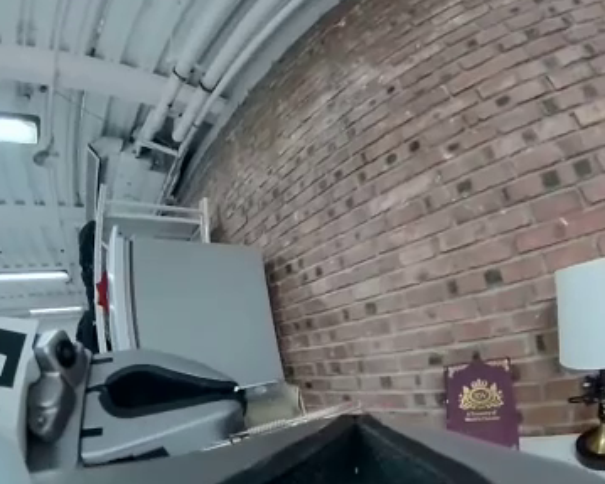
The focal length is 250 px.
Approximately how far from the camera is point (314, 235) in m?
0.955

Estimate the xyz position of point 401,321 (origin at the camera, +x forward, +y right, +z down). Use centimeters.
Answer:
(64.7, 27.5, 21.8)

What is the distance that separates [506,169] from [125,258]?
1072mm

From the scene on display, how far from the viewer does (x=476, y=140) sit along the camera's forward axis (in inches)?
21.55

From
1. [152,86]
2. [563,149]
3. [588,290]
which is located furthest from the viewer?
[152,86]

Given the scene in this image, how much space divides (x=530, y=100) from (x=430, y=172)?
32.2 centimetres

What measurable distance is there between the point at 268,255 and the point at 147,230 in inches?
34.26

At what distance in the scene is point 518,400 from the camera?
1.236 ft

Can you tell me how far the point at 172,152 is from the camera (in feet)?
6.104

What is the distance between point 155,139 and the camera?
182.0 cm

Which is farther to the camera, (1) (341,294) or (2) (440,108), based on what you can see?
(1) (341,294)

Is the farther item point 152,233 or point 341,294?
point 152,233

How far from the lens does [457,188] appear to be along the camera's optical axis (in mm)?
574

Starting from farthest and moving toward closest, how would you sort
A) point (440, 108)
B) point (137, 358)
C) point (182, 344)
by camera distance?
point (182, 344) → point (440, 108) → point (137, 358)

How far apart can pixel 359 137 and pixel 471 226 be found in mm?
484

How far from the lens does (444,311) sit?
559 mm

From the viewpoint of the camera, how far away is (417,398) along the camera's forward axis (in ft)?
1.881

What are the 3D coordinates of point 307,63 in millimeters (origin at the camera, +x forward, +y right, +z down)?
(1130, -5, -846)

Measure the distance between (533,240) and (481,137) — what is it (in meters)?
0.291

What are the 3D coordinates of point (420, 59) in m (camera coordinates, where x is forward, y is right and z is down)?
(0.691, 0.340, -0.596)

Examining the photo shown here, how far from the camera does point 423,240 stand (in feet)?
2.062

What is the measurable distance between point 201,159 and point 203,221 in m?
0.755

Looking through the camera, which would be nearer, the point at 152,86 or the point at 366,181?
the point at 366,181
